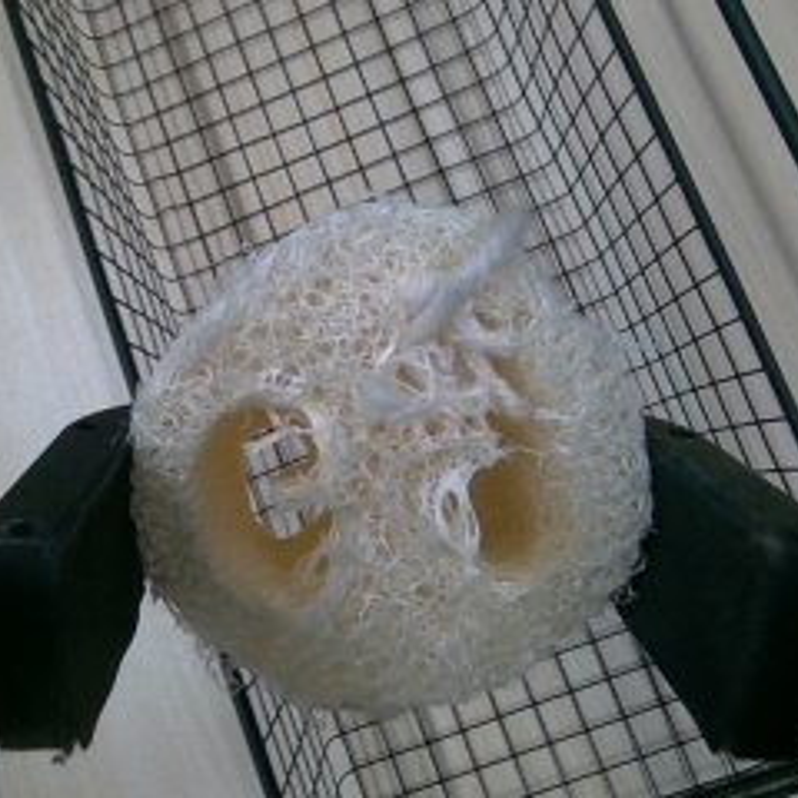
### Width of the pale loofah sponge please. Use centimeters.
5.5

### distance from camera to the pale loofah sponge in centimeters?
7.2

